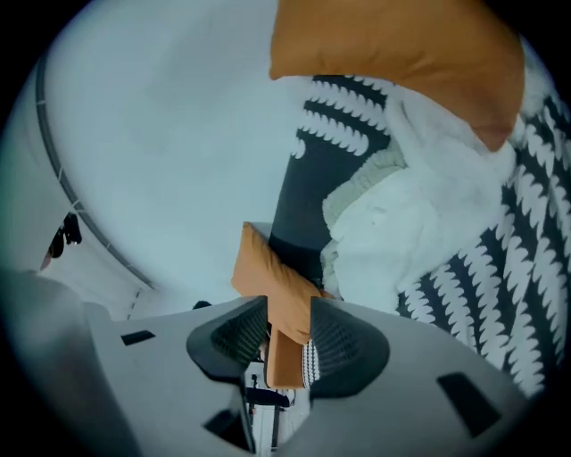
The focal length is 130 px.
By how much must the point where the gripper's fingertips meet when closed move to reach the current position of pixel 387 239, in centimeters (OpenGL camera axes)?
(19.9, 3.8, -12.3)

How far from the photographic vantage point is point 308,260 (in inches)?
21.22

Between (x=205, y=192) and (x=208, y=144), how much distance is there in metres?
0.197

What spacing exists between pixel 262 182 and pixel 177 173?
1.166 ft

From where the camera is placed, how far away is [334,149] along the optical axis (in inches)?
10.46

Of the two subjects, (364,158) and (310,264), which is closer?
(364,158)

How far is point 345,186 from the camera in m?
0.295

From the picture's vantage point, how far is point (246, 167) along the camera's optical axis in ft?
1.306

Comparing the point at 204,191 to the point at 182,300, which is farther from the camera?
the point at 182,300

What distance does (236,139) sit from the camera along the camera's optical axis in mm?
334

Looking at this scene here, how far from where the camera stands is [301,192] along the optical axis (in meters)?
0.371

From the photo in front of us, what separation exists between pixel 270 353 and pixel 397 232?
82.4cm

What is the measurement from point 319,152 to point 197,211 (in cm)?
57.6

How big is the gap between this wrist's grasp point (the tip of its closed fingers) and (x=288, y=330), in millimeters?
526

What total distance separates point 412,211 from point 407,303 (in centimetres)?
17.5

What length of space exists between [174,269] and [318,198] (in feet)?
4.951

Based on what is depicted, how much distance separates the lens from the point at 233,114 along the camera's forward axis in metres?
0.281

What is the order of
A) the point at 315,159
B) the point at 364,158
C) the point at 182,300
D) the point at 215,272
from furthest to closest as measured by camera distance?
1. the point at 182,300
2. the point at 215,272
3. the point at 315,159
4. the point at 364,158

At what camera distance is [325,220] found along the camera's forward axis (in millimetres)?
374

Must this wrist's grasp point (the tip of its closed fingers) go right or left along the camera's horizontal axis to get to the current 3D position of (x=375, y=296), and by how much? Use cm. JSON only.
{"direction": "right", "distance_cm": 19.8}

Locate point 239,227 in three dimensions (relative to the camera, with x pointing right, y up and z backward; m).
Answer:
(-0.230, 0.022, -0.607)

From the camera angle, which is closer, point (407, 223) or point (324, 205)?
point (407, 223)

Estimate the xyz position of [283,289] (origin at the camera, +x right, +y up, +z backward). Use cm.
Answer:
(-1.9, -19.0, -42.4)

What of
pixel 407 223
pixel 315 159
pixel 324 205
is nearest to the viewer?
pixel 407 223

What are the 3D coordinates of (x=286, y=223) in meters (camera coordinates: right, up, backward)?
(-0.008, 0.029, -0.473)

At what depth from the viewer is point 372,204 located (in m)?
0.249

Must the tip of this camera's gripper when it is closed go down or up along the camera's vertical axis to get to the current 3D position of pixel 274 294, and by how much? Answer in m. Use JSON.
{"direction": "down", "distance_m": 0.174}
